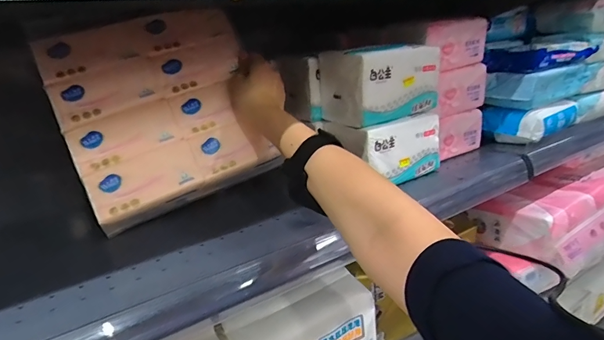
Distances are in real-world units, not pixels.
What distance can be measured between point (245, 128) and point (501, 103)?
50.0 cm

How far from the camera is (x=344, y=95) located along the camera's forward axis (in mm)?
536

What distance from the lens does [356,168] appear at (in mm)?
365

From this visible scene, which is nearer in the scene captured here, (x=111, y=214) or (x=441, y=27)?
(x=111, y=214)

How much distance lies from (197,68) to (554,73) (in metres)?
0.646

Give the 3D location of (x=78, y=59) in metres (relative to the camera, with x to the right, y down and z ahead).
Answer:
(-0.276, -0.136, 0.480)

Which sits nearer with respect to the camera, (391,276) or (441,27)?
(391,276)

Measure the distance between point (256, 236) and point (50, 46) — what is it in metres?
0.341

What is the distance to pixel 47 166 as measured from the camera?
592mm

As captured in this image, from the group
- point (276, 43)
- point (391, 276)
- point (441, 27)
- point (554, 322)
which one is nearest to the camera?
point (554, 322)

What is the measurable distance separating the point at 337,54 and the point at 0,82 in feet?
1.577

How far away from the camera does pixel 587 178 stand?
0.838 meters

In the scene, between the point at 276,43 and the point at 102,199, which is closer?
the point at 102,199

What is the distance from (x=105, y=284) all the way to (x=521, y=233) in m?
0.657

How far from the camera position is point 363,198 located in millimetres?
345

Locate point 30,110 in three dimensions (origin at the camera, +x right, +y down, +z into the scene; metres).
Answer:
(-0.403, -0.088, 0.578)

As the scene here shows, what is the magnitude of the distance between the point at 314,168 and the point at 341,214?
57 millimetres

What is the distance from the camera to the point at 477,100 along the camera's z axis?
69.7 centimetres

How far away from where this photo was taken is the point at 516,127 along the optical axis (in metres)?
0.722

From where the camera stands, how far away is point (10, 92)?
56.3cm

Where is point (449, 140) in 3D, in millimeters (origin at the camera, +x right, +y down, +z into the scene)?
(254, -51, 678)

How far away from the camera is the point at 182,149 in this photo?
48.6 cm

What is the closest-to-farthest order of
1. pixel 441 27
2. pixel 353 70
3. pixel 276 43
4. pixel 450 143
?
1. pixel 353 70
2. pixel 441 27
3. pixel 450 143
4. pixel 276 43
